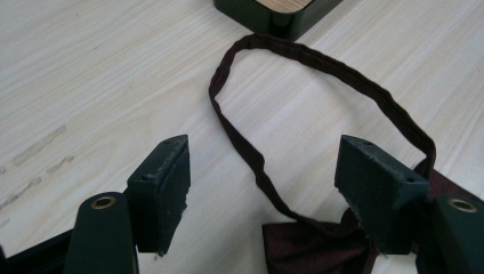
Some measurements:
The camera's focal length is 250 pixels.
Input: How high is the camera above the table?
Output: 15.5 centimetres
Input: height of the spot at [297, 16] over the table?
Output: 2.6 centimetres
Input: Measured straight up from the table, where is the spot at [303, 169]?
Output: 0.0 centimetres
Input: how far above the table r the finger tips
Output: 4.9 centimetres
